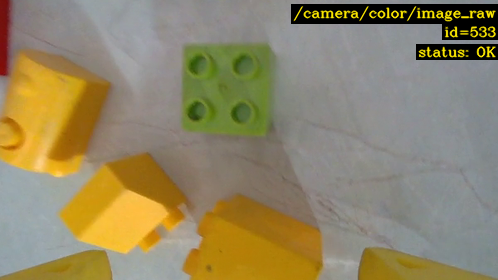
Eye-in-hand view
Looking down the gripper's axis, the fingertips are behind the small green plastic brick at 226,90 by 4.3 cm.
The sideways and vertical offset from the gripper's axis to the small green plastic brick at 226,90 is 0.3 cm to the left and 3.9 cm up.
